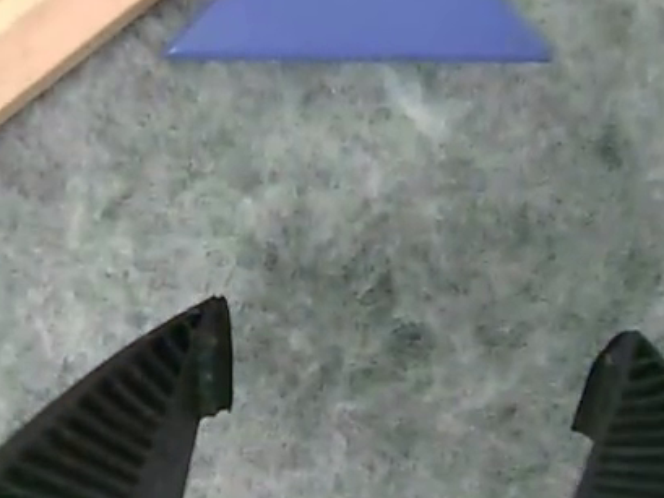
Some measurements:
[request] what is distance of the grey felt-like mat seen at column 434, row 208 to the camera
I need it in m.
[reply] 0.14
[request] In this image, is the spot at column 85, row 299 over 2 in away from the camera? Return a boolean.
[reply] true
